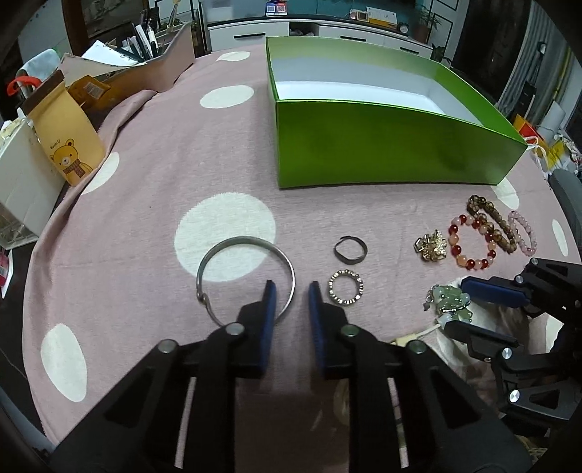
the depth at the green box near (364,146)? approximately 0.134 meters
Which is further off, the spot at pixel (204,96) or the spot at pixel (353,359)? the spot at pixel (204,96)
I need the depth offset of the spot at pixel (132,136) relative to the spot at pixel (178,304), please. approximately 0.087 meters
